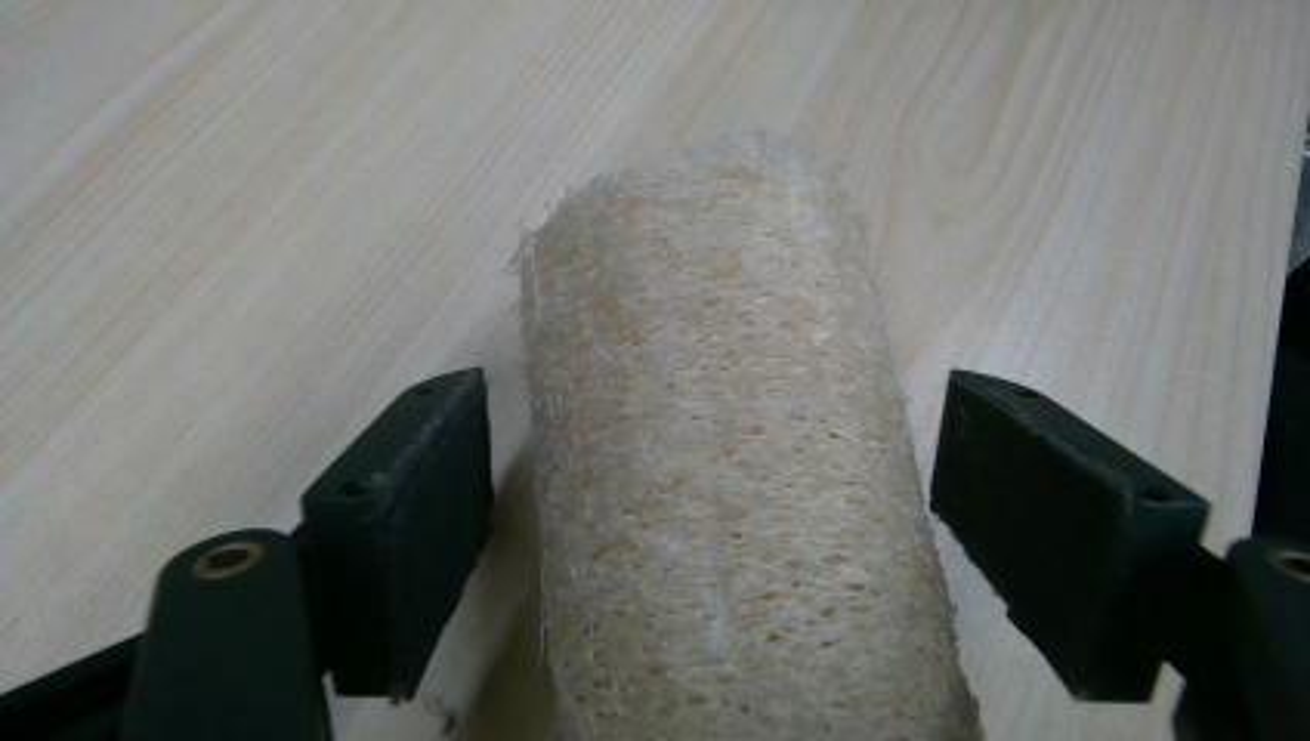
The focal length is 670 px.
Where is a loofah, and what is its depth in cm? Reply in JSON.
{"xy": [743, 464], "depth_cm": 6.6}
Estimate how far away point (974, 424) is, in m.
0.087
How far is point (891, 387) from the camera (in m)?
0.079
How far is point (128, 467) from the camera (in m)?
0.108
